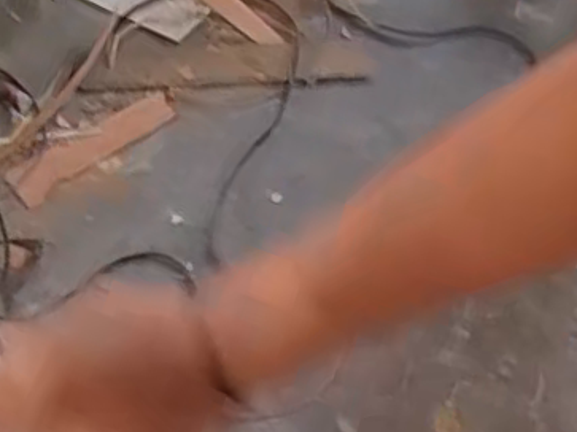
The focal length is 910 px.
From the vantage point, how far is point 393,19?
5.899ft

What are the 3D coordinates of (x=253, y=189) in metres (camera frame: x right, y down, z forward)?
(-0.061, -0.046, 1.580)

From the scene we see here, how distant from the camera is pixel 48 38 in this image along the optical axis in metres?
1.769

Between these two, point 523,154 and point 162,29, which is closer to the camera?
point 523,154

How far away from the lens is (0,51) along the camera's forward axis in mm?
1764

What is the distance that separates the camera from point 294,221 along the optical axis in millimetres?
1564

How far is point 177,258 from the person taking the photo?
1.509 m

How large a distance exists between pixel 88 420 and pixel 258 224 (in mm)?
1175

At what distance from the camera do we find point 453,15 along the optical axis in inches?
71.30

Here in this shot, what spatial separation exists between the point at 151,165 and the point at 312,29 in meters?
0.450

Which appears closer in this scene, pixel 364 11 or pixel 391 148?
pixel 391 148

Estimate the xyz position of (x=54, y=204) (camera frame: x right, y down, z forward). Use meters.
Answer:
(-0.396, -0.020, 1.542)

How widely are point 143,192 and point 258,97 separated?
29.0 cm

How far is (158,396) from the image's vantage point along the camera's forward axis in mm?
390

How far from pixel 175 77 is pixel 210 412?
1352 millimetres

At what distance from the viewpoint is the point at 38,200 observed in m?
1.541

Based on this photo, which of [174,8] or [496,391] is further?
[174,8]

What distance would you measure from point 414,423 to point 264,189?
469 mm

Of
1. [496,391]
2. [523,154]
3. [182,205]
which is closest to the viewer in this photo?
[523,154]

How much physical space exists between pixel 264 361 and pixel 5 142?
1.313 meters

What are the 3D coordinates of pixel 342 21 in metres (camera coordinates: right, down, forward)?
(0.107, -0.383, 1.779)

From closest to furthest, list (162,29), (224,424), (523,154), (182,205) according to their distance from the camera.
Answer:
(523,154)
(224,424)
(182,205)
(162,29)

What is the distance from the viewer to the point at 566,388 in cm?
141.6
